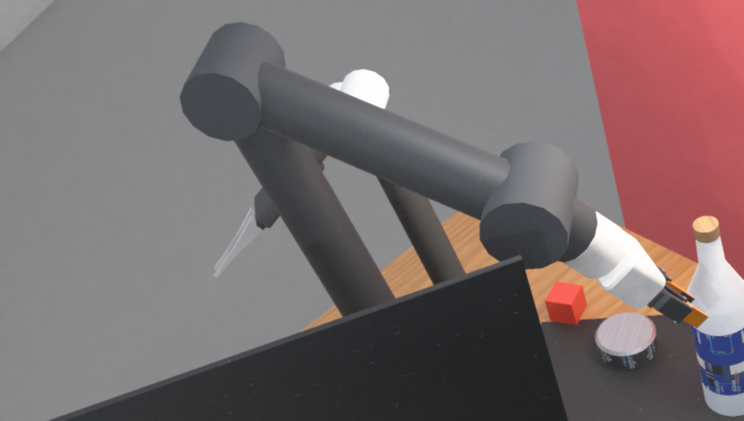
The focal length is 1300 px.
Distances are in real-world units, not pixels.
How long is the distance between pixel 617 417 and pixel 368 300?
1.301 feet

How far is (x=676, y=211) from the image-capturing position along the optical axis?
2.340 m

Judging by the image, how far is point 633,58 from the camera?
2.174 meters

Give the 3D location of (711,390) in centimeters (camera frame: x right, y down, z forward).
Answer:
(44.1, 23.4, 168.5)

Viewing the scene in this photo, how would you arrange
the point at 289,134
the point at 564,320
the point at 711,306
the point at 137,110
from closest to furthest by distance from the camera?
the point at 289,134 < the point at 711,306 < the point at 564,320 < the point at 137,110

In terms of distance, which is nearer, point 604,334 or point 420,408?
point 420,408

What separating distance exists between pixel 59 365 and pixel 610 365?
222.2 cm

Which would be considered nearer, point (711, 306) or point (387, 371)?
point (387, 371)

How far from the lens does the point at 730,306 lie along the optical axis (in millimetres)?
1582

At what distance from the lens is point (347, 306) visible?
162.5 cm

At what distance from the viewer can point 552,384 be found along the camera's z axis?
4.539 feet

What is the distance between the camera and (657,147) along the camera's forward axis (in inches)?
89.34

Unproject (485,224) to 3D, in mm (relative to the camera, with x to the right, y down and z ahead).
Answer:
(118, 15, 1349)

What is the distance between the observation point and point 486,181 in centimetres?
136.2

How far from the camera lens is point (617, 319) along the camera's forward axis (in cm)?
184.2

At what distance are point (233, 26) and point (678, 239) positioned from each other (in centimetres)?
119.2

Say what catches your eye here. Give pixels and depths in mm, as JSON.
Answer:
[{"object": "can", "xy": [626, 340], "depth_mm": 1805}, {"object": "cube", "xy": [566, 303], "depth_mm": 1886}]

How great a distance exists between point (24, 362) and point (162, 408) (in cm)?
255.4
